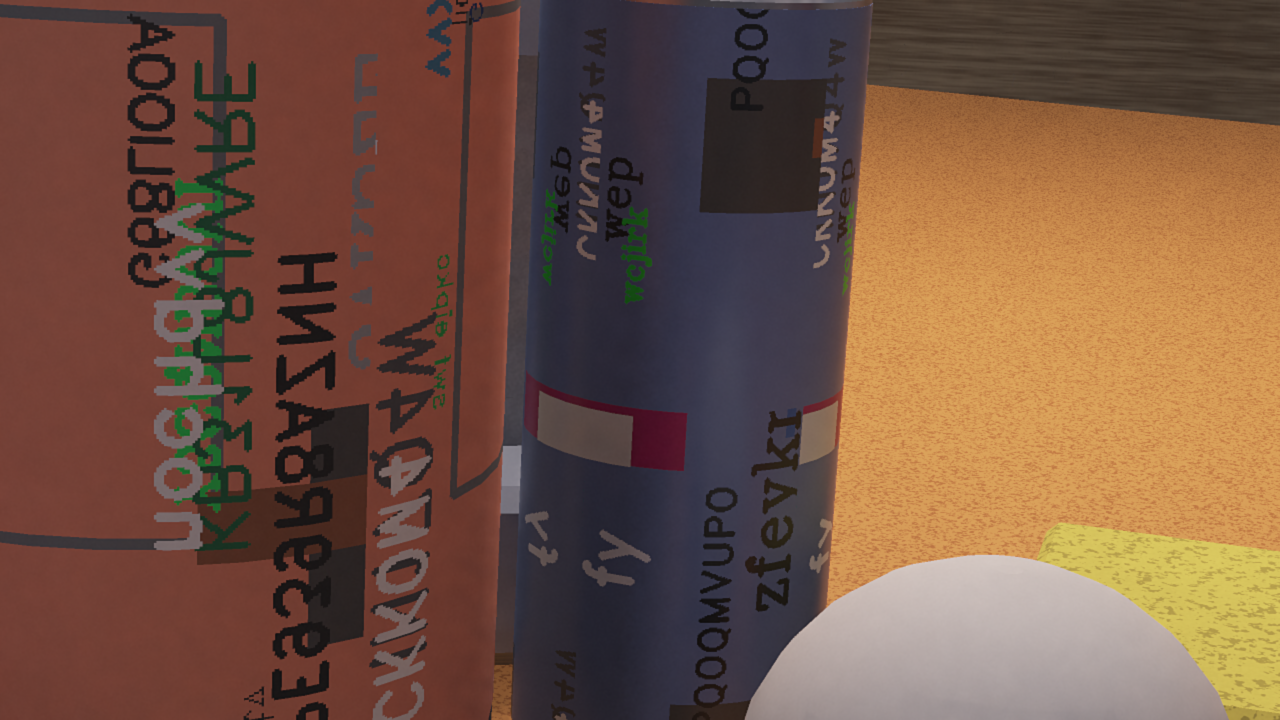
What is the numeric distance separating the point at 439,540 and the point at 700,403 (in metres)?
0.088

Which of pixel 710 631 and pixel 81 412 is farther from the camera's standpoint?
pixel 710 631

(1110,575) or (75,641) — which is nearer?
(75,641)

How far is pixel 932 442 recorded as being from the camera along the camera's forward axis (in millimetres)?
585

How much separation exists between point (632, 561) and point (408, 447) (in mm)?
101

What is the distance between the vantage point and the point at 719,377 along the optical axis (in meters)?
0.344

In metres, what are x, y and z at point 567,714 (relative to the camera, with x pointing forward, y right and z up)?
(0.363, -0.012, -0.058)

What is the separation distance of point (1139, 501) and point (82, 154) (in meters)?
0.363

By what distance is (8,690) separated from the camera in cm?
24.7

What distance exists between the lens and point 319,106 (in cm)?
23.8

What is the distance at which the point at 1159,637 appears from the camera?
0.275 metres

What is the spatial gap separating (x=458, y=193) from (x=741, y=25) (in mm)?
89

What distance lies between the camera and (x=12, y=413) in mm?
239

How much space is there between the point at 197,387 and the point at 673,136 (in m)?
0.115

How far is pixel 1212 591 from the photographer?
383 millimetres

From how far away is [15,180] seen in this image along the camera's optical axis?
23.3 cm

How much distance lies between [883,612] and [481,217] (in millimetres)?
69

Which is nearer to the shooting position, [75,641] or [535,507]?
[75,641]

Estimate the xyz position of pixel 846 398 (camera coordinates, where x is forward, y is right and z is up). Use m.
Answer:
(0.625, 0.058, -0.011)

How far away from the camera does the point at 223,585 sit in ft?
0.809

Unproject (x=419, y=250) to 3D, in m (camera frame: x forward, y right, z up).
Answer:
(0.252, -0.025, 0.012)

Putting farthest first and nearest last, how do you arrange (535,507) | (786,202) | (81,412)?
1. (535,507)
2. (786,202)
3. (81,412)

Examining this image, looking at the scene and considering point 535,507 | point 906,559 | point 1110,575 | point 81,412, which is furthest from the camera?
point 906,559
